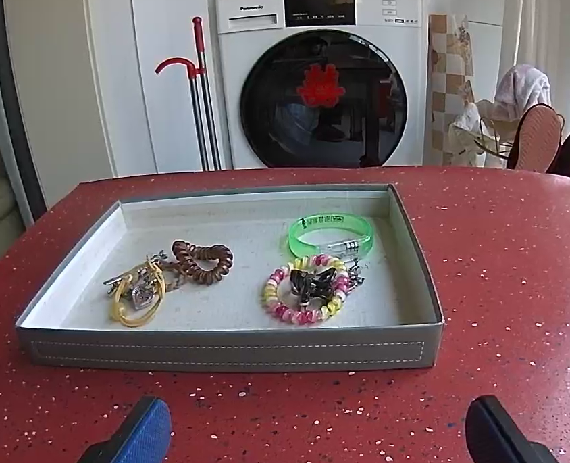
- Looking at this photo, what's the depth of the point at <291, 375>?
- around 24.5 cm
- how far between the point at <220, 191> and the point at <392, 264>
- around 19.2 cm
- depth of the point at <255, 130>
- around 127.2 cm
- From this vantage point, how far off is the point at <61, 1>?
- around 82.0 cm
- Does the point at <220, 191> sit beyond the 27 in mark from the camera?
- no
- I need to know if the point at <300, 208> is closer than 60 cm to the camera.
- yes
